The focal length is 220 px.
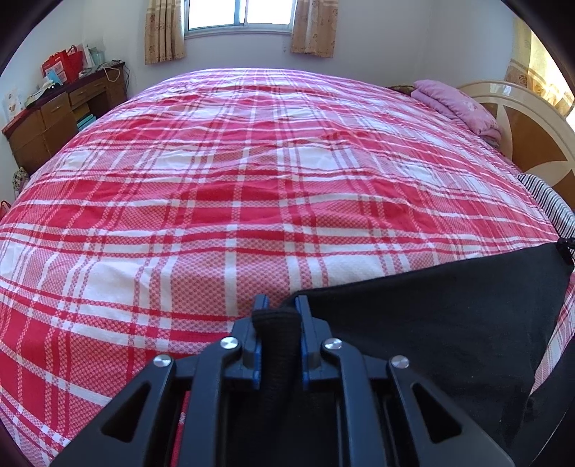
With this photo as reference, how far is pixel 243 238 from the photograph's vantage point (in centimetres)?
14.6

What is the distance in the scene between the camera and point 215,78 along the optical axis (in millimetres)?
595

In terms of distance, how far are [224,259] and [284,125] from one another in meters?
0.24

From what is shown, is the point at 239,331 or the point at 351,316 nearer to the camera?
the point at 239,331

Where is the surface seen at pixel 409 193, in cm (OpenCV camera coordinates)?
(14.5, -5.8, 21.3)

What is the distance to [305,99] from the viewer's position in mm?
412

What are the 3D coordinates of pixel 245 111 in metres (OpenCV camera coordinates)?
(-0.061, -0.230, 0.324)

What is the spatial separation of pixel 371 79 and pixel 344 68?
28.1 centimetres

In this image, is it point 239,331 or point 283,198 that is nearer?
point 239,331

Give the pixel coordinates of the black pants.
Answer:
(449,316)

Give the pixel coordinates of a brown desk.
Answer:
(61, 111)

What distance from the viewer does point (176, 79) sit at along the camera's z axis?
2.159 ft

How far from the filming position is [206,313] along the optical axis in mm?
112

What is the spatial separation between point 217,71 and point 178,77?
0.613 ft

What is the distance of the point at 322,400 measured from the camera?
0.08 meters

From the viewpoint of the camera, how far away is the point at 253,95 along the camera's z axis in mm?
409

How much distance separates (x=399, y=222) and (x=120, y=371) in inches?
9.23

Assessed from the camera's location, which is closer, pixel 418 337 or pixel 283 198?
pixel 418 337

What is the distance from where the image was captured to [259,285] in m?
0.13
